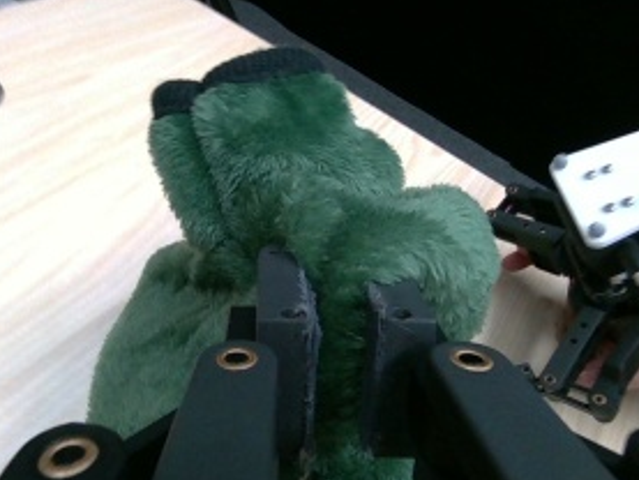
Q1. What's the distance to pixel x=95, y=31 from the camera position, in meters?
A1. Looking through the camera, pixel x=95, y=31 is about 0.418 m away.

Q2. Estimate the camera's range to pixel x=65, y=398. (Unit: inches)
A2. From the lens, pixel x=65, y=398 is about 8.9 in away.

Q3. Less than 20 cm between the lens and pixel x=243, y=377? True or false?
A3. true

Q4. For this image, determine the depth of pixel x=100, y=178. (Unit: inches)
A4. The distance between the lens and pixel x=100, y=178 is 12.4 in.

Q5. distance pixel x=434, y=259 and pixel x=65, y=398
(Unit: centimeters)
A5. Pixel x=434, y=259 and pixel x=65, y=398 are 20.5 cm apart.

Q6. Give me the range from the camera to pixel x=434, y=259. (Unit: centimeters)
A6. Along the camera's viewing axis, pixel x=434, y=259 is 9.5 cm out.

